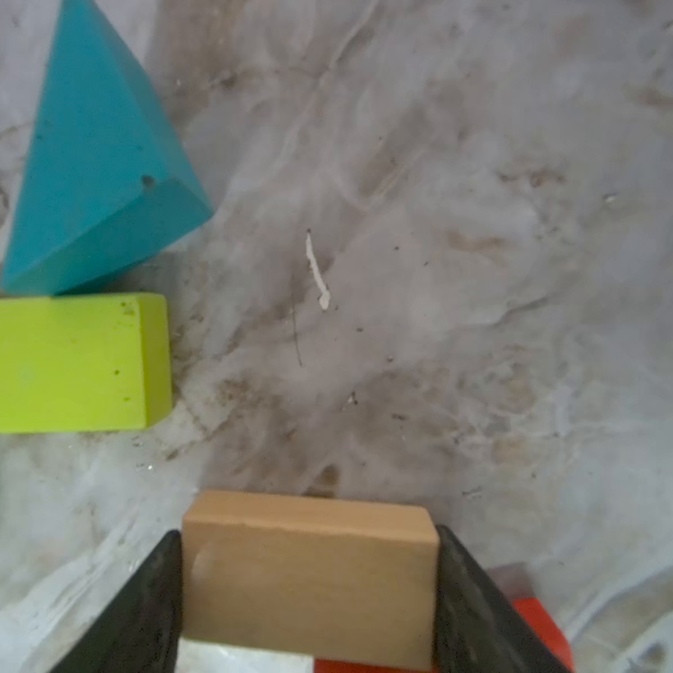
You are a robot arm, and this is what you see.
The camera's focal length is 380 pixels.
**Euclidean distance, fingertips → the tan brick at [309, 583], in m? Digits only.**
0.010

